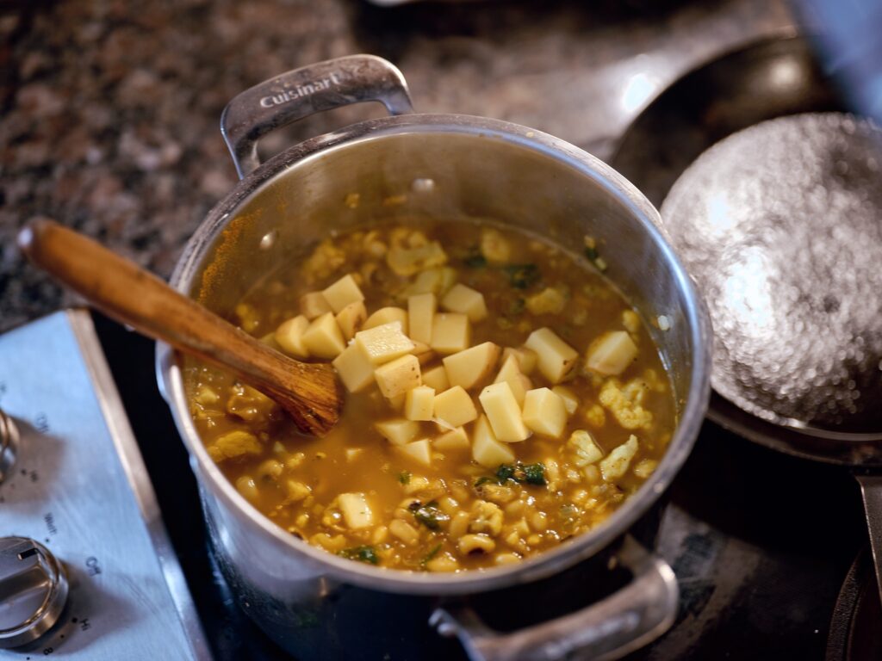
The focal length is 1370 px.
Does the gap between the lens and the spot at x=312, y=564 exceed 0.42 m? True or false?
True.
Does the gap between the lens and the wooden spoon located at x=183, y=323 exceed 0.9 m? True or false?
False.
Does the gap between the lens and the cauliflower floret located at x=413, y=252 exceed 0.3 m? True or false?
True.
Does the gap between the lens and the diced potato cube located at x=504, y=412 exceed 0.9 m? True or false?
False.
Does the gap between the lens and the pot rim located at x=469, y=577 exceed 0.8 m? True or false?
False.
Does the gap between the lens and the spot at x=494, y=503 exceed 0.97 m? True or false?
False.
